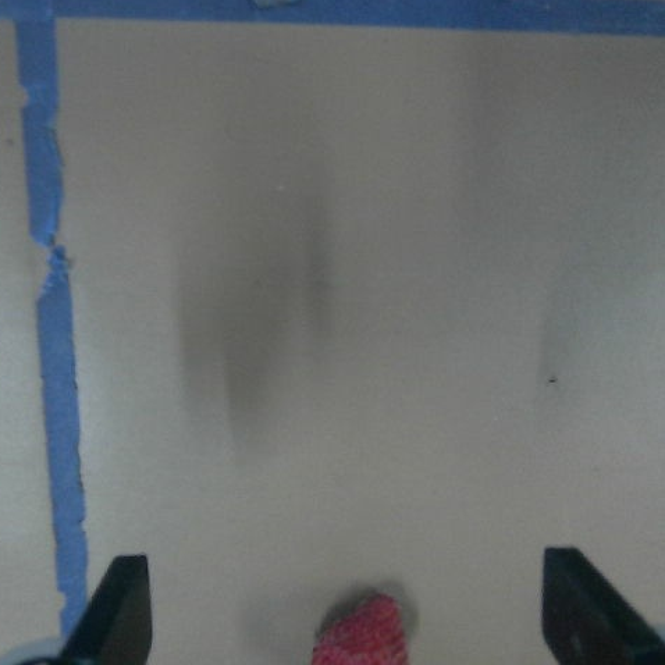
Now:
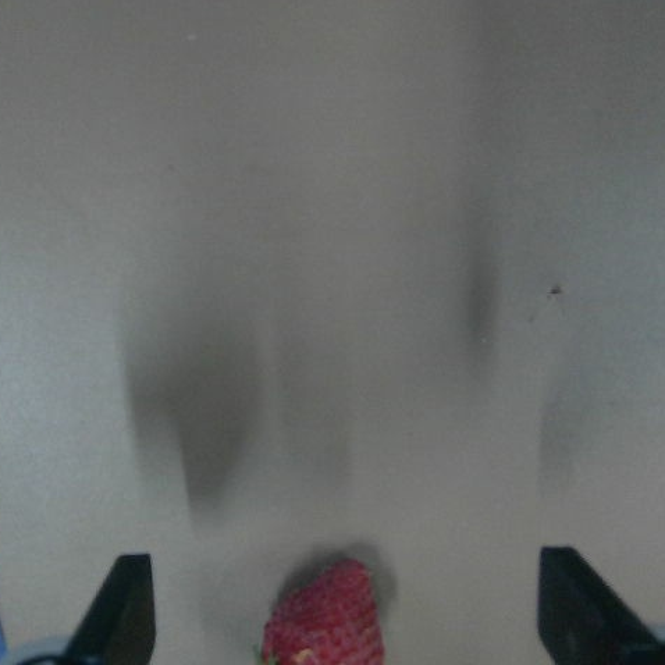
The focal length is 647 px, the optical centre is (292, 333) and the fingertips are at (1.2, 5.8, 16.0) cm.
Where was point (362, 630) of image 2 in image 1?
[395, 654]
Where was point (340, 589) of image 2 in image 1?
[376, 619]
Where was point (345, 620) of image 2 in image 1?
[381, 645]
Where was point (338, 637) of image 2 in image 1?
[377, 659]
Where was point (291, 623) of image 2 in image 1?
[338, 648]
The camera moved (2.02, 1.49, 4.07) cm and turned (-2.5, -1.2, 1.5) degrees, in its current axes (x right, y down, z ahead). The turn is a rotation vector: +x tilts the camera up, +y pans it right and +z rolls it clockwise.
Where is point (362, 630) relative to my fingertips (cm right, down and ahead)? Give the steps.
In image 1: (395, 654)
Lens distortion: small
With the camera's turn undone = (395, 654) rotated by (2.5, 1.2, -1.5) degrees = (415, 618)
Disparity in x = 415 - 362 = 53 px
Pixels from centre = 415 - 292 = 123 px
Depth = (focal length · move right - pixels from centre · move ahead) / disparity = (647 · 2.02 - 123 · 4.07) / 53 = (1306.94 - 500.61) / 53 = 806.33 / 53 = 15.2 cm
Right of the camera = (x - centre x) · depth / focal length = (362 - 292) · 15.2 / 647 = 1.6 cm
Down from the camera = (y - centre y) · depth / focal length = (630 - 333) · 15.2 / 647 = 7.0 cm
From the fingertips = (right, down, depth) - fingertips = (1.6, 7.0, 15.2) - (1.2, 5.8, 16.0) = (0.4, 1.2, -0.8) cm
Is that point where the fingertips would close? maybe
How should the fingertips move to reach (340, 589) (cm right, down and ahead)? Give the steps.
In image 1: (376, 619)
Lens distortion: small
With the camera's turn undone = (376, 619) rotated by (2.5, 1.2, -1.5) degrees = (395, 584)
Disparity in x = 395 - 340 = 55 px
Pixels from centre = 395 - 292 = 103 px
Depth = (focal length · move right - pixels from centre · move ahead) / disparity = (647 · 2.02 - 103 · 4.07) / 55 = (1306.94 - 419.21) / 55 = 887.73 / 55 = 16.1 cm
Right of the camera = (x - centre x) · depth / focal length = (340 - 292) · 16.1 / 647 = 1.2 cm
Down from the camera = (y - centre y) · depth / focal length = (589 - 333) · 16.1 / 647 = 6.4 cm
From the fingertips = (right, down, depth) - fingertips = (1.2, 6.4, 16.1) - (1.2, 5.8, 16.0) = (0.0, 0.6, 0.1) cm
Is that point where the fingertips would close? yes
